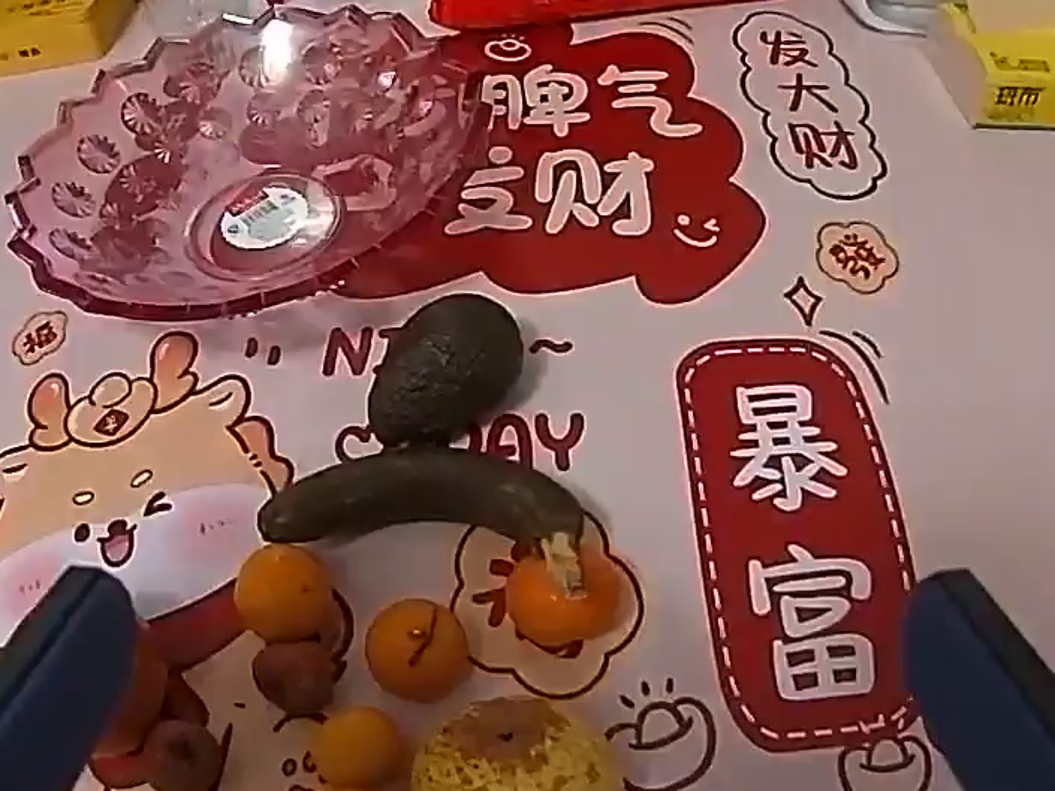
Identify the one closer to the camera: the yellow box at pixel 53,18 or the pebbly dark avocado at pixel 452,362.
The pebbly dark avocado
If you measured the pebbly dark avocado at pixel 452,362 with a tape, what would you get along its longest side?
80 mm
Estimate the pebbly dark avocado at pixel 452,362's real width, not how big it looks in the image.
55 mm
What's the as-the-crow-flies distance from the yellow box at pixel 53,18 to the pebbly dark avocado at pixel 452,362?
500 mm
